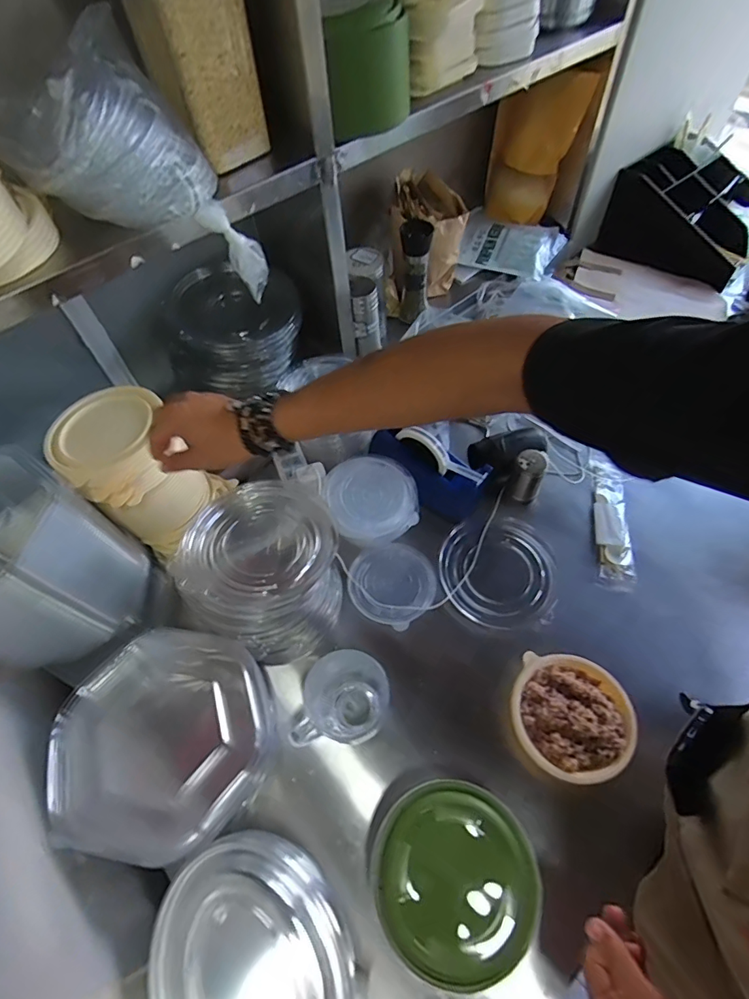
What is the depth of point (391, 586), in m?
0.71
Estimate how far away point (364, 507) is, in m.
0.70
